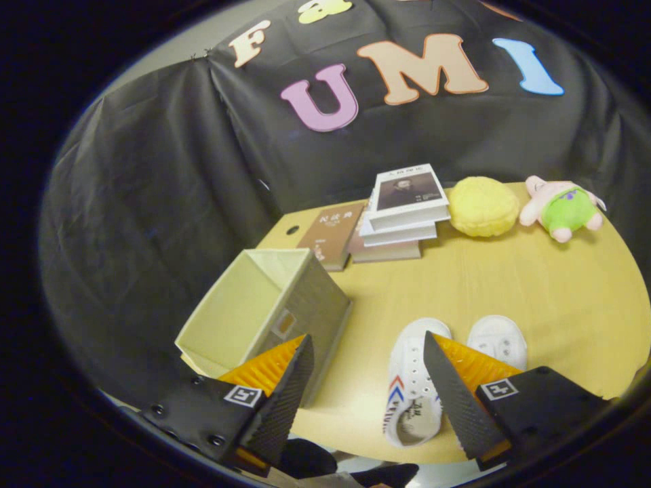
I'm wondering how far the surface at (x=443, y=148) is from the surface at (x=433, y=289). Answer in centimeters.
It's about 58.5 cm.
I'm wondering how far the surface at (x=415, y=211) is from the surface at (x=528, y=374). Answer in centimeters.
It's about 41.0 cm.
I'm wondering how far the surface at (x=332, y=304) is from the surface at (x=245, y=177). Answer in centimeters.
It's about 91.0 cm.
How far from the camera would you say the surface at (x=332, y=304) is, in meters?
Approximately 0.389 m.
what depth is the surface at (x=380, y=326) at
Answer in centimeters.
The surface at (x=380, y=326) sits about 36.6 cm away.
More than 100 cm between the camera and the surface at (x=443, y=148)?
no
